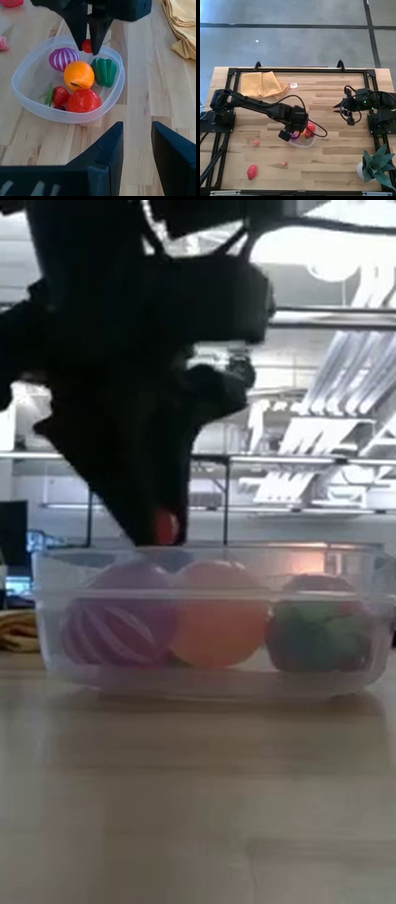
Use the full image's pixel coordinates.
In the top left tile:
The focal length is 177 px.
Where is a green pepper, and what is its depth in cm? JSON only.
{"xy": [105, 71], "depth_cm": 32.4}
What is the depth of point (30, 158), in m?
0.26
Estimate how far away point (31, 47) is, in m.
0.38
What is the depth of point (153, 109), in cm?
33.4
